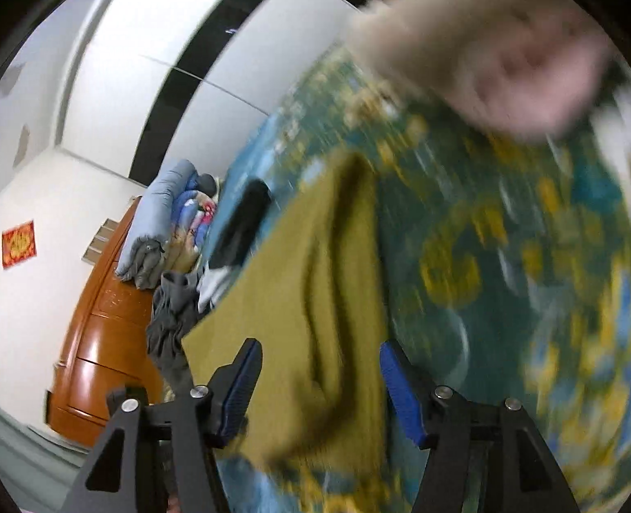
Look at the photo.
**Question:** distance camera pixel (325, 386)
Give it in m.
**Answer:** 0.142

**Question:** Which sits in front relative to the camera, pixel (352, 383) or pixel (342, 126)?
**Answer:** pixel (352, 383)

**Question:** I want to know how far pixel (179, 320) is from the camera. Give it in m.
**Answer:** 0.543

**Question:** How far does the camera sit from pixel (179, 144), in m?
**Answer:** 1.644

**Question:** Which is closer to the camera if you compare pixel (281, 121) and pixel (468, 102)?
**Answer:** pixel (468, 102)

**Question:** Distance, pixel (468, 102) to pixel (342, 126), in m?
**Answer:** 0.263

